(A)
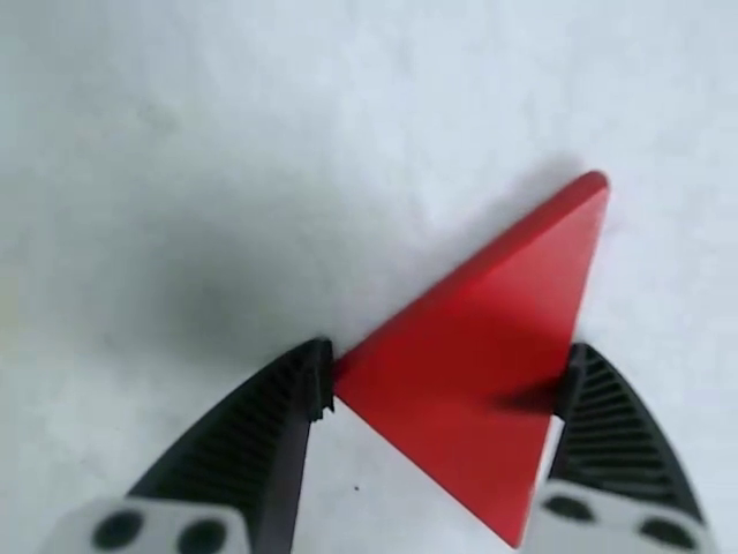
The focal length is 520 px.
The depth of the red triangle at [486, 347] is 12cm.
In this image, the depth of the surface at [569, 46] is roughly 10cm.
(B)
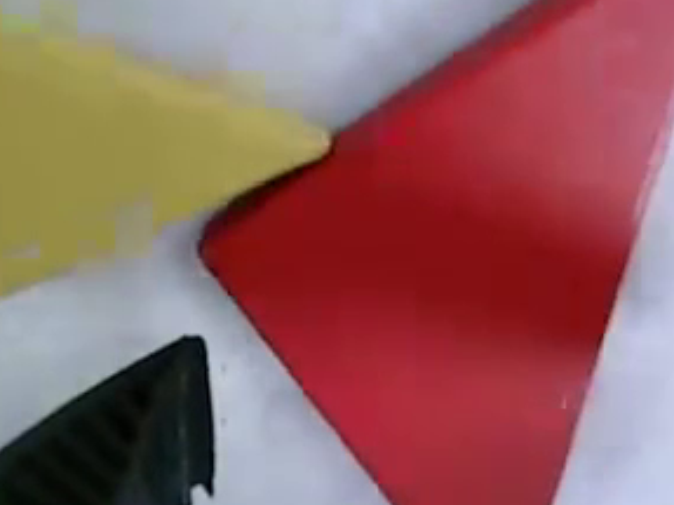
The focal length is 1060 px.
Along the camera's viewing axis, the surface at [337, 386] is 12cm out.
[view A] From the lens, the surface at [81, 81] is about 10cm away.
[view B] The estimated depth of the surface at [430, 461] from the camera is 13cm.
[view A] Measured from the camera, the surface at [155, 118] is 10cm away.
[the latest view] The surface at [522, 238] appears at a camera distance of 12cm.
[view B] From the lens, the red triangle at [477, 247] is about 12cm away.
